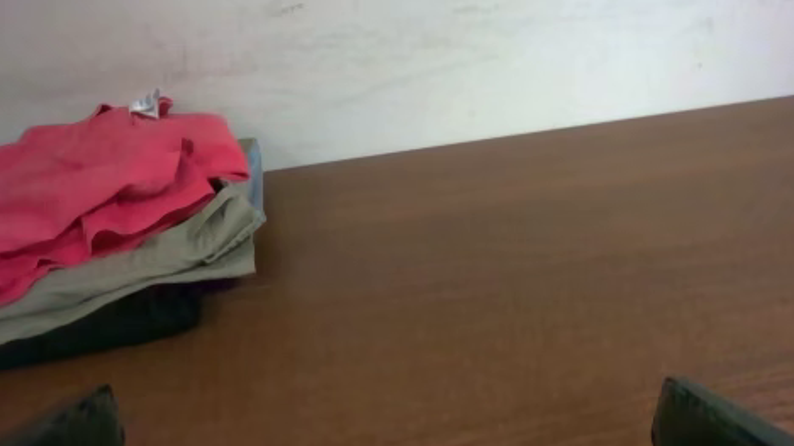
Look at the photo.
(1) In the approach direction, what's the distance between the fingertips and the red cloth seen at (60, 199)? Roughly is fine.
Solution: I'd say 28 centimetres.
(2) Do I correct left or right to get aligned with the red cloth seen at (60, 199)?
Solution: Hmm, left.
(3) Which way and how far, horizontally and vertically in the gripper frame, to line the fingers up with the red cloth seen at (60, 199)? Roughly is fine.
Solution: The gripper should go 23 centimetres to the left and 9 centimetres down.
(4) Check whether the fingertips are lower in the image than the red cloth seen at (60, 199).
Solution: Yes.
